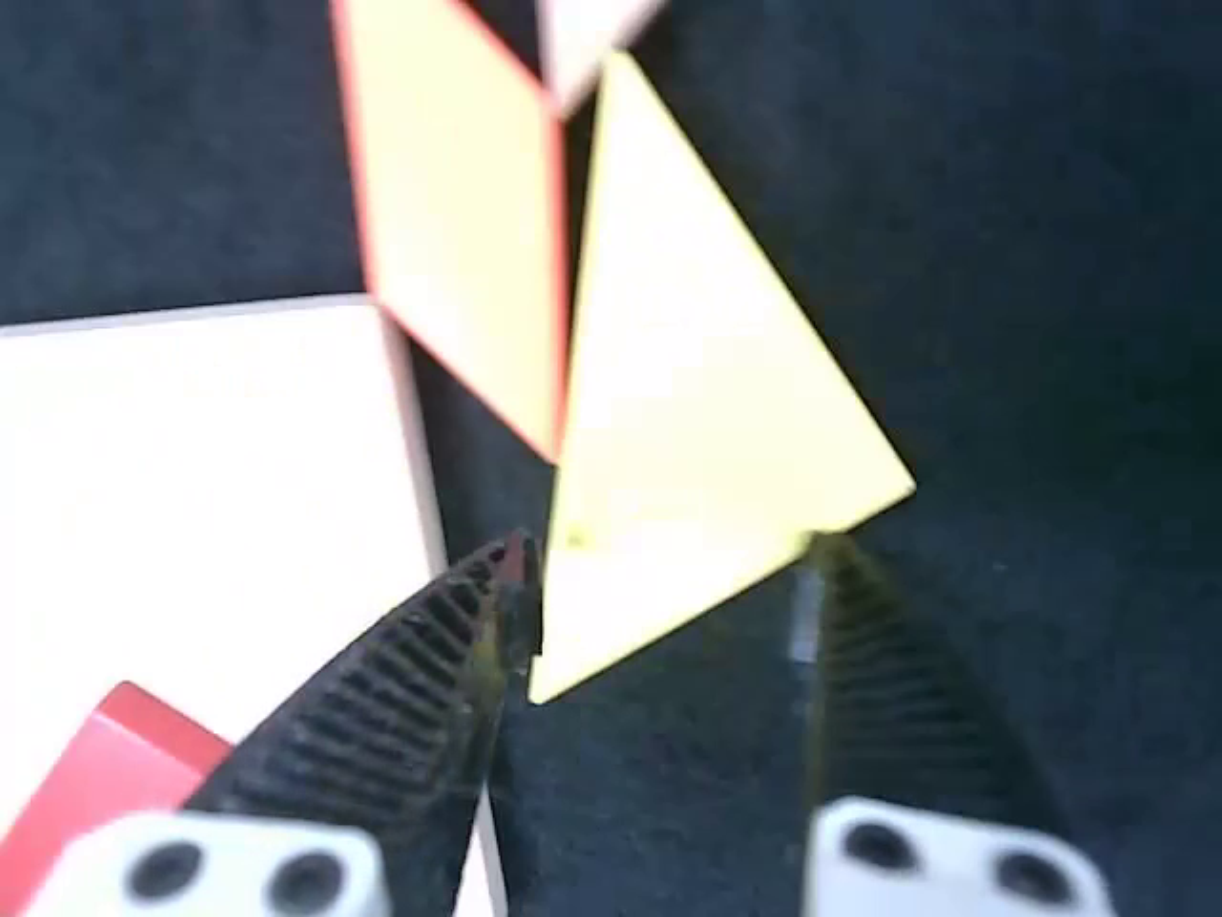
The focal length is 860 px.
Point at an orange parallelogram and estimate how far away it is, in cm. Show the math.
Pixel: (459, 211)
Opposite edges: (361, 240), (566, 214)
Span in the image = √((566 - 361)² + (240 - 214)²) = 207 px
True span ≈ 2.9 cm
Distance = focal length × true span / span in the image = 860 × 2.9 / 207 = 12.0 cm
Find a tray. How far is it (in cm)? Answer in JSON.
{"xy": [210, 478], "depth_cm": 13.4}
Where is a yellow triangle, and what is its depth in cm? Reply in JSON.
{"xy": [686, 419], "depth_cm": 12.1}
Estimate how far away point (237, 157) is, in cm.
11.8
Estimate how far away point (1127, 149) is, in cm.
10.8
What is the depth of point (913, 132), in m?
0.109
